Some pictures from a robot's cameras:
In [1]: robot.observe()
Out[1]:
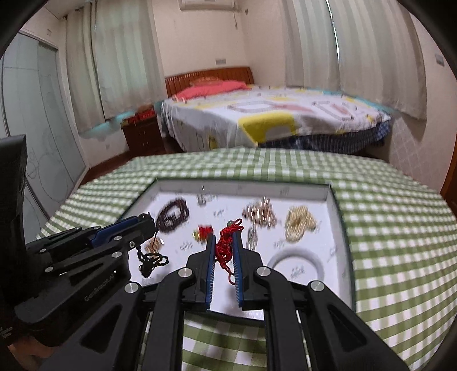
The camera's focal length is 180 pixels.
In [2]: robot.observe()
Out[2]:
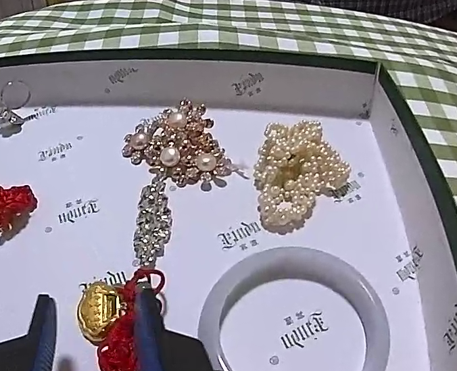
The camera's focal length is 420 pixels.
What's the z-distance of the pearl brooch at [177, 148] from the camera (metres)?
0.193
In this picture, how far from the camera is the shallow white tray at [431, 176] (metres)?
0.159
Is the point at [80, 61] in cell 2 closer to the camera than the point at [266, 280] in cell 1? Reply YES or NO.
NO
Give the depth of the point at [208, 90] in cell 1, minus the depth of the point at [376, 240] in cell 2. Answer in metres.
1.604
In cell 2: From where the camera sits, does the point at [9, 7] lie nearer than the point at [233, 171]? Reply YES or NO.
NO
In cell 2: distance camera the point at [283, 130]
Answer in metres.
0.191
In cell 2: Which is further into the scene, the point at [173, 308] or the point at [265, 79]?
point at [265, 79]
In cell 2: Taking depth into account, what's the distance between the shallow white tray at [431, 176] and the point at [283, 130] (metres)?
0.072
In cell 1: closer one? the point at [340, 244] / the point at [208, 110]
point at [340, 244]
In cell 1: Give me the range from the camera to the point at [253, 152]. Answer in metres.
0.460
